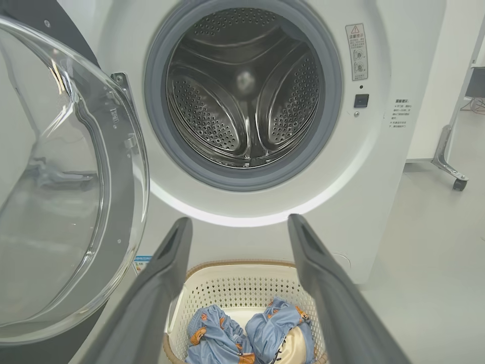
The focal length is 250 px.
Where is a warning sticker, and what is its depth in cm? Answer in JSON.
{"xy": [354, 29], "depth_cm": 36.5}
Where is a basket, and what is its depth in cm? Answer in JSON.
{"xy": [237, 284], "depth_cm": 60.0}
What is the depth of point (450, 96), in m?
1.010
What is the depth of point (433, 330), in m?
0.549
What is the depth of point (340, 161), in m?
0.488
